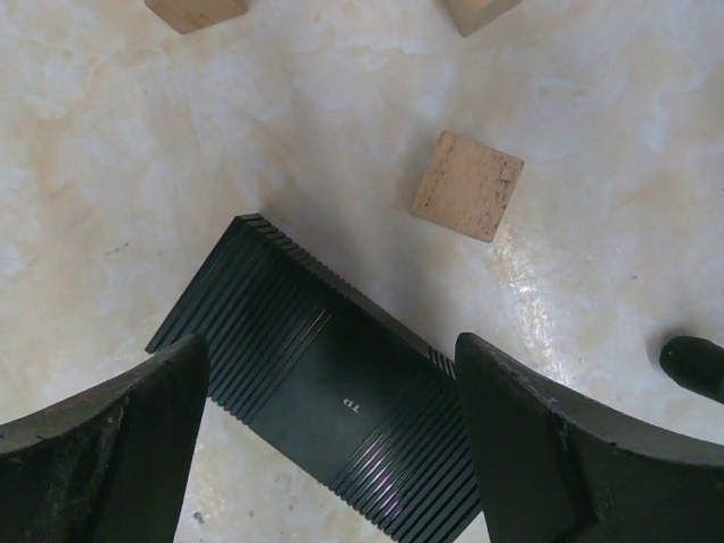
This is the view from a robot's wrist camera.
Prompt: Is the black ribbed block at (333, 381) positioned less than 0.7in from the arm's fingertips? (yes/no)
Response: No

